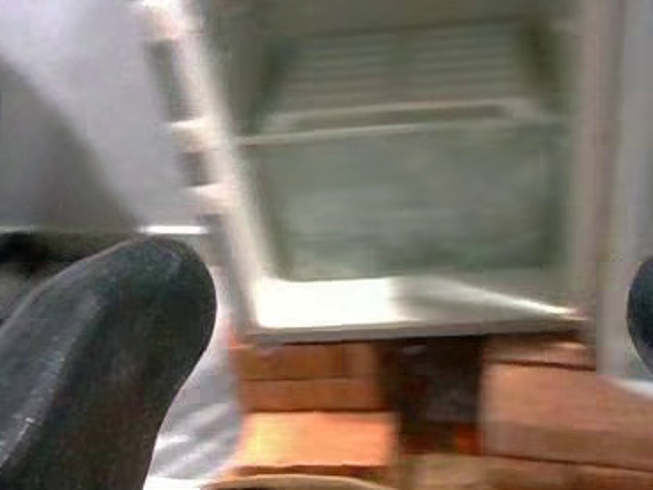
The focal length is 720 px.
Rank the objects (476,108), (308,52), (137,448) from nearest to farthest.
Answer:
(137,448) < (476,108) < (308,52)

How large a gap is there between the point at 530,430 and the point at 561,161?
0.312m

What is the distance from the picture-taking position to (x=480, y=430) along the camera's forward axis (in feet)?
3.308

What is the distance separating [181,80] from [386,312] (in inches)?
14.74

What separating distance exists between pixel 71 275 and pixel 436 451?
97.7 centimetres

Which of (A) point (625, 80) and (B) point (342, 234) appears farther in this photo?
(B) point (342, 234)

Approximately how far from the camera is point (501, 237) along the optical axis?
35.28 inches

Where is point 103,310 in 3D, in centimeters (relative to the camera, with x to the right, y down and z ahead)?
(-2.2, 0.7, 7.4)

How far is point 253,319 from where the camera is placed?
0.905 m

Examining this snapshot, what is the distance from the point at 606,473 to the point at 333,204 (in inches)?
17.73

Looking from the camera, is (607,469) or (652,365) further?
(607,469)

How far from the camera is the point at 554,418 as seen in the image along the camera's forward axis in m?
0.800

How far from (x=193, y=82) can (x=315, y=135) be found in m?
0.160

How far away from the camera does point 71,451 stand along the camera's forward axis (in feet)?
0.218

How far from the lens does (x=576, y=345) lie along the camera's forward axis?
865mm

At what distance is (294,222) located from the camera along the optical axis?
911mm

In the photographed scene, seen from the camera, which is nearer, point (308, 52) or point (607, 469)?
point (607, 469)

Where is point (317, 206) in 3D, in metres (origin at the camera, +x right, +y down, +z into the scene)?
(-0.011, -0.048, 0.894)

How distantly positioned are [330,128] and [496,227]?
243 mm

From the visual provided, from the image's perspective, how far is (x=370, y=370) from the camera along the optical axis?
3.123 feet

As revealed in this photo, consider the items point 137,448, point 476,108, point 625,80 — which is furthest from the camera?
point 476,108

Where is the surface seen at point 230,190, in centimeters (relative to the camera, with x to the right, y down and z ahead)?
(-10.9, -6.3, 83.2)

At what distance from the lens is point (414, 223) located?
0.896 metres
